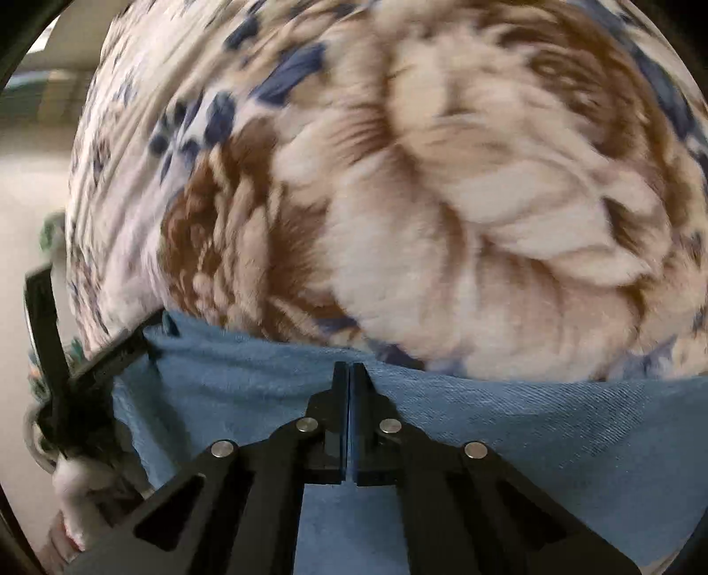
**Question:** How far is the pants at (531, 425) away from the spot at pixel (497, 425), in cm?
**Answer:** Roughly 1.7 cm.

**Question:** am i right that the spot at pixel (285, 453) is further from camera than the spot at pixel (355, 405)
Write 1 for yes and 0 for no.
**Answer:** 0

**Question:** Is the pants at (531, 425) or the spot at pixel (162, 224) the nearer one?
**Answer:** That's the pants at (531, 425).

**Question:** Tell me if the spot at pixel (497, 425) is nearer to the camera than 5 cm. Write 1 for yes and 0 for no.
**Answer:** 0

